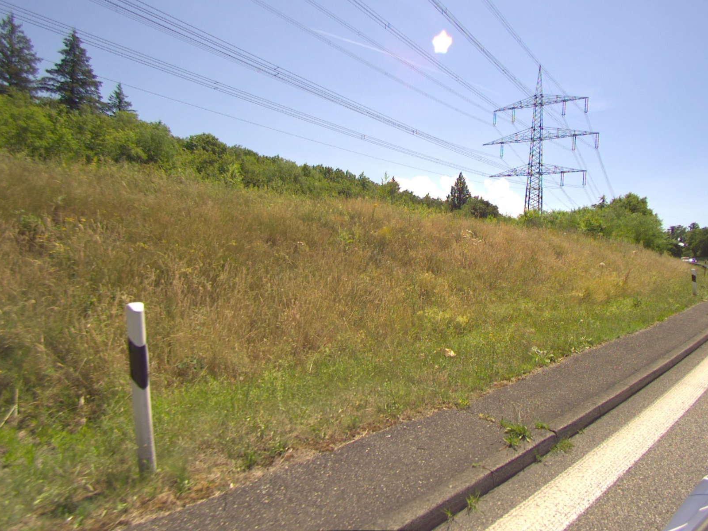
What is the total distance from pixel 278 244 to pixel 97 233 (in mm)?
2916

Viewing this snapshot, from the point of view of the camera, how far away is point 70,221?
233 inches

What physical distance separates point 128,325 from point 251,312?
168 cm

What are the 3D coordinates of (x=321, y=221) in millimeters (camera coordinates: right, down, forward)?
(-724, -950, 9892)

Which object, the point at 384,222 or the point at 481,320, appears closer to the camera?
the point at 481,320

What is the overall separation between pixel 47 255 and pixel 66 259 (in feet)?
0.85

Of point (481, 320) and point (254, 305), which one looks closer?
point (254, 305)

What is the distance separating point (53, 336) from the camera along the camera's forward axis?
15.9ft

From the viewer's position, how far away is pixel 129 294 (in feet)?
18.6

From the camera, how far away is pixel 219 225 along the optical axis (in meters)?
7.91

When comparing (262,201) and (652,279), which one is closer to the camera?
(262,201)

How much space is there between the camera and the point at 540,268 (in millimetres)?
13371

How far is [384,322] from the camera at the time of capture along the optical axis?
23.3 ft

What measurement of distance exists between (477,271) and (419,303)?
12.4ft

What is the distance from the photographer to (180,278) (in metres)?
6.28

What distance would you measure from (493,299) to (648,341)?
11.4 ft

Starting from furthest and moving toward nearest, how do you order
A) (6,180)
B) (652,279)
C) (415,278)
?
(652,279) → (415,278) → (6,180)

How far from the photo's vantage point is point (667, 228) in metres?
52.3

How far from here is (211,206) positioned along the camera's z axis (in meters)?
8.11

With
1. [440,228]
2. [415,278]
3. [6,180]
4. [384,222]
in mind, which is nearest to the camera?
[6,180]

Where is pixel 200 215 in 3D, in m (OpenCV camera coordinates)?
(-2.79, -0.87, 8.04)

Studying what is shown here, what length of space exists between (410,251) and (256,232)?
3879mm

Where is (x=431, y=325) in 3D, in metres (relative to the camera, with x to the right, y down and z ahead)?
(1.32, 0.98, 7.44)
